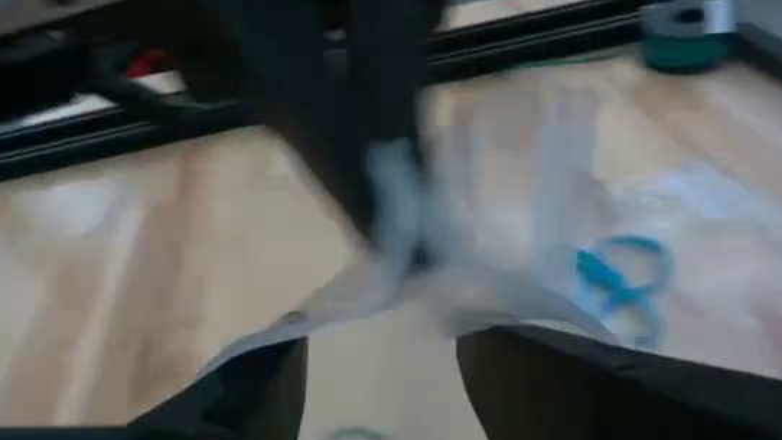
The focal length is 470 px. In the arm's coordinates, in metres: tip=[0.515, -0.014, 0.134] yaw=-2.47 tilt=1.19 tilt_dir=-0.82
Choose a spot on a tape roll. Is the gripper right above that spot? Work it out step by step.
Tape roll: at (688, 25)
Where the gripper would land: (382, 328)
Error right in the image ≈ 0.265 m
Error up in the image ≈ 0.338 m
Image right, in the arm's axes = (cos(yaw), sin(yaw)) = (cos(-2.47), sin(-2.47)) = (-0.783, -0.622)
Image up, in the arm's axes = (-sin(yaw), cos(yaw)) = (0.622, -0.783)
Move = error right * image right + error up * image up = 0.265 * (-0.783, -0.622) + 0.338 * (0.622, -0.783) = (0.003, -0.429) m
New position = tip + move = (0.515, -0.014) + (0.003, -0.429) = (0.518, -0.443) m
Length of the move = sqrt(0.003^2 + (-0.429)^2) = 0.429 m
Lined up (within 0.02 m)? 0.429 >= 0.02, so no
